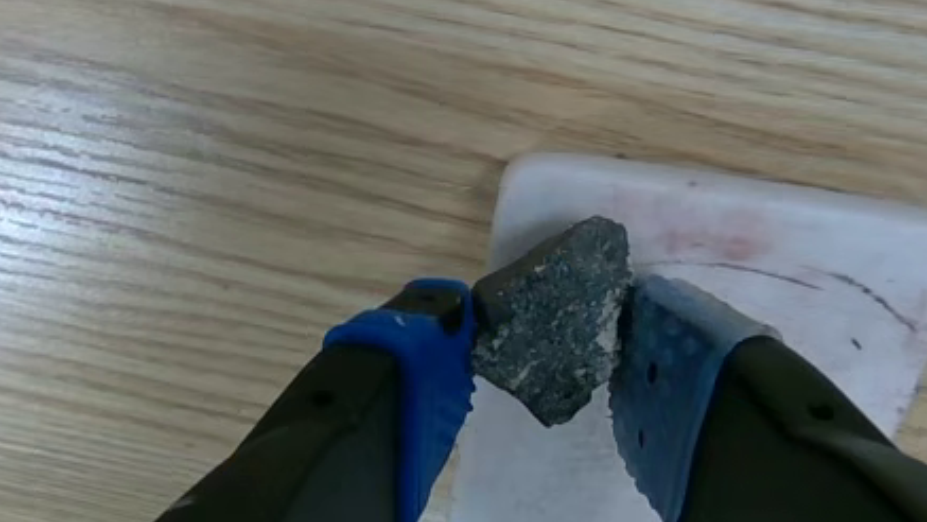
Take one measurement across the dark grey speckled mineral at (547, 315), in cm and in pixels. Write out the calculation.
True size: about 2.2 cm
Endpoints: (473, 300), (616, 330)
Apparent size = sqrt((616 - 473)^2 + (330 - 300)^2) = 146 px
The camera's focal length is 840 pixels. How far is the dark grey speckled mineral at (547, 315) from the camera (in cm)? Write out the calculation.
Depth = focal length * true size / apparent size = 840 * 2.2 / 146 = 12.7 cm
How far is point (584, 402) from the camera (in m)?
0.134
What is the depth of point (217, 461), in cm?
15.9
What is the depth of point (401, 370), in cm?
11.0
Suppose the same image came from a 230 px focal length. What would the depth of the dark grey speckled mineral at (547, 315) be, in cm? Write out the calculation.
Depth = focal length * true size / apparent size = 230 * 2.2 / 146 = 3.5 cm
